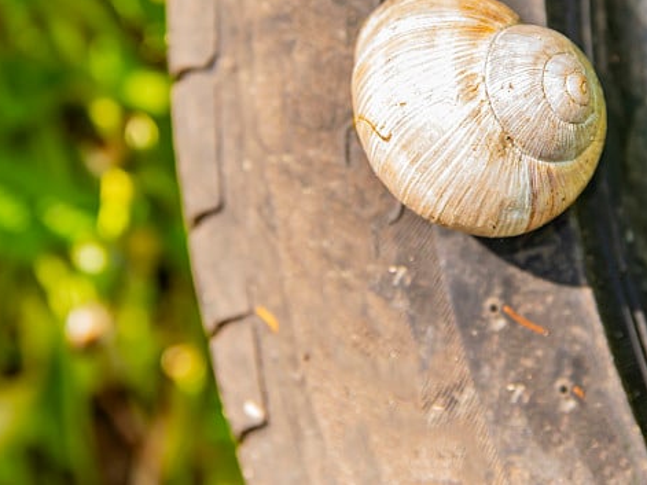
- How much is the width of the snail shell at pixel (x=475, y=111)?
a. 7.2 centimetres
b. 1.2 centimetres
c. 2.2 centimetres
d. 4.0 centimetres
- d
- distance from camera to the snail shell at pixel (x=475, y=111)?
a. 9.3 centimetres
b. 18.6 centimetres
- b
